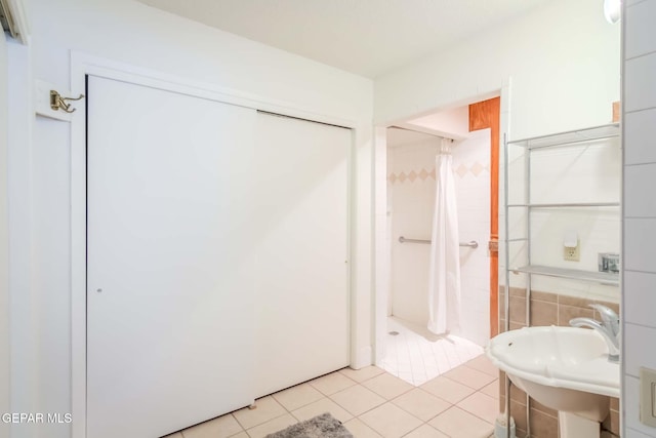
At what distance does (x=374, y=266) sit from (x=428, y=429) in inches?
45.4

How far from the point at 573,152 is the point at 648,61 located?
3.99 feet

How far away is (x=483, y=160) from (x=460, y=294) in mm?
1343

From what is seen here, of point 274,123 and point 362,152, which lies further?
point 362,152

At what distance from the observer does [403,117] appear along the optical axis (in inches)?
95.3

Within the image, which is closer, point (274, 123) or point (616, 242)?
point (616, 242)

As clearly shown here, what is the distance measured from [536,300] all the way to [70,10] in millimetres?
2715

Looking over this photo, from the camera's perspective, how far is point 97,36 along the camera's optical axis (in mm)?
1597

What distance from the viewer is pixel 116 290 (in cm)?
167

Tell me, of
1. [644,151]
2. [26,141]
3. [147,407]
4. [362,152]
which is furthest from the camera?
[362,152]

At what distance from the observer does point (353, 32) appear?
194cm

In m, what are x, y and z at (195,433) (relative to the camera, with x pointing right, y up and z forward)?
(-0.75, -1.22, 1.85)

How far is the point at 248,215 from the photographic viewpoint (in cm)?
208

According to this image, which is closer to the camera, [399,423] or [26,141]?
[26,141]

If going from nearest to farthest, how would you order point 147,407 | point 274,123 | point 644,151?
1. point 644,151
2. point 147,407
3. point 274,123

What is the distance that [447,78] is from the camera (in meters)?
2.12

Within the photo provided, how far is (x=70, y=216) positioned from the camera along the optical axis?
5.04ft

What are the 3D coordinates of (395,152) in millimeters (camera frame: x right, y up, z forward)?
(814, 808, 3943)

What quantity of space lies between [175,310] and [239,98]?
1305 mm

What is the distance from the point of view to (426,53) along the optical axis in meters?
2.20

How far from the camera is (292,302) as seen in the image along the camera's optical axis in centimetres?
231

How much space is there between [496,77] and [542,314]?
1328 mm

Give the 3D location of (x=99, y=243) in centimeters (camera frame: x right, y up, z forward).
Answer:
(-114, -12, 162)
